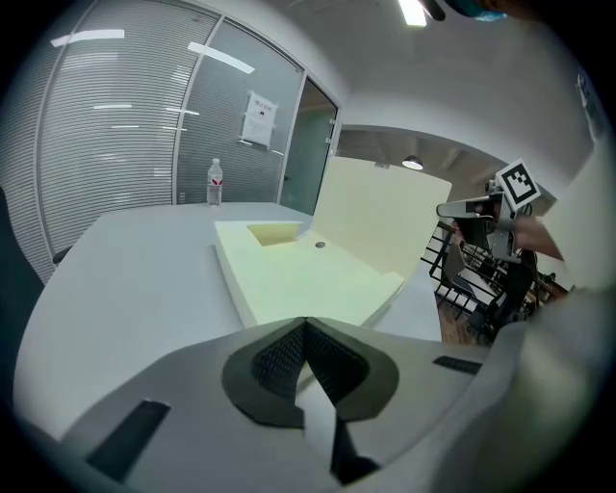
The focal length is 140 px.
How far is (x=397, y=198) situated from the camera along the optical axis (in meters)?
0.284

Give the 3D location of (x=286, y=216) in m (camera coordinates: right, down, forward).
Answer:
(-0.094, -0.164, 0.724)

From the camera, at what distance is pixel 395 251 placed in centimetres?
27.7

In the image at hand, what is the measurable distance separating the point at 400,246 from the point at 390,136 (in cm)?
420.8

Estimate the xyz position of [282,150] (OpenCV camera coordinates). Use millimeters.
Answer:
(-248, -1086, 1424)

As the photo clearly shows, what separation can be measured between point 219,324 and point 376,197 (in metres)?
0.382

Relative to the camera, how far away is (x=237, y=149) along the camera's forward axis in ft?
3.514

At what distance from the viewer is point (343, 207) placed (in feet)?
1.240

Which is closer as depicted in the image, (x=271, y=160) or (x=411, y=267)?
(x=411, y=267)

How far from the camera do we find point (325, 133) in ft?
6.274

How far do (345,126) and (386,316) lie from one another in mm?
2848

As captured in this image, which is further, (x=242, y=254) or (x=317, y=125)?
(x=317, y=125)

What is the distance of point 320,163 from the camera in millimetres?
2118

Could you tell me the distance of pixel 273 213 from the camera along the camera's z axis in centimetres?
72.6

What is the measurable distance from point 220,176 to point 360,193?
0.611 meters

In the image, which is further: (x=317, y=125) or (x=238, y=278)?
(x=317, y=125)

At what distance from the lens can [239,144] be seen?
1.062 meters
